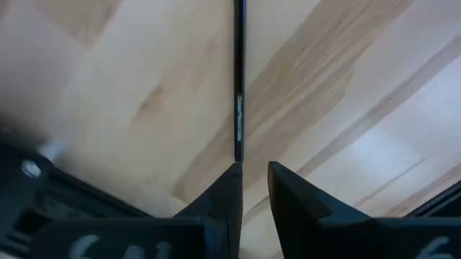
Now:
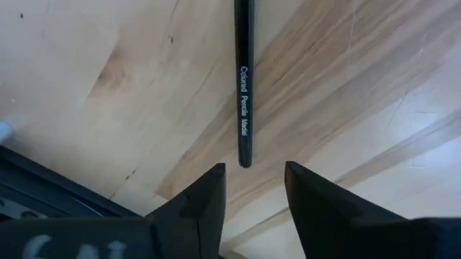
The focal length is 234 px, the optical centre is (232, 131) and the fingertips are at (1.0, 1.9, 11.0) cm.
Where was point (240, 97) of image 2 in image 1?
[237, 115]
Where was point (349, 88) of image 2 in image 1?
[301, 106]
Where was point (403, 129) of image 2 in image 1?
[335, 130]
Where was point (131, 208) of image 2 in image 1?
[147, 210]
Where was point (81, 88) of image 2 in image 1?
[125, 114]
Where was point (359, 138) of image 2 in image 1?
[310, 138]
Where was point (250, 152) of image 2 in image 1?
[242, 152]
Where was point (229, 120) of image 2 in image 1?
[228, 131]
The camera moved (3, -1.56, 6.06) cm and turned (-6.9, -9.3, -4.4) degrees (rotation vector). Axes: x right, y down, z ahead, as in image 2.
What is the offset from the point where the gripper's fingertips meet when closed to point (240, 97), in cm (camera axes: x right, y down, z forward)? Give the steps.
Same point in image 1: (237, 115)
Lens distortion: small
Without the rotation = (237, 115) rotated by (6.9, 9.3, 4.4) degrees = (278, 88)
Parallax in x = 278 - 240 = 38 px
Pixels from centre = 278 - 232 = 46 px
Depth = (focal length · move right - pixels from centre · move ahead) / parallax = (234 · 3 - 46 · 6.06) / 38 = (702 - 278.76) / 38 = 423.24 / 38 = 11.1 cm
Right of the camera = (x - centre x) · depth / focal length = (240 - 232) · 11.1 / 234 = 0.4 cm
Down from the camera = (y - centre y) · depth / focal length = (97 - 131) · 11.1 / 234 = -1.6 cm
From the fingertips = (right, down, depth) - fingertips = (0.4, -1.6, 11.1) - (1.0, 1.9, 11.0) = (-0.6, -3.5, 0.1) cm
If I closed now, would that point be between the fingertips? no
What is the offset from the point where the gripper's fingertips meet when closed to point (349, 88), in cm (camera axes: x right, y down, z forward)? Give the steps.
Same point in image 1: (301, 106)
Lens distortion: small
Without the rotation = (301, 106) rotated by (6.9, 9.3, 4.4) degrees = (350, 82)
Parallax in y = 82 - 88 = -6 px, too small to triangulate
Estimated depth ≈ 11.5 cm
Right of the camera = (x - centre x) · depth / focal length = (349 - 232) · 11.5 / 234 = 5.8 cm
Down from the camera = (y - centre y) · depth / focal length = (88 - 131) · 11.5 / 234 = -2.1 cm
From the fingertips = (right, down, depth) - fingertips = (5.8, -2.1, 11.5) - (1.0, 1.9, 11.0) = (4.8, -4.0, 0.5) cm
If I closed now, would that point be between the fingertips? no
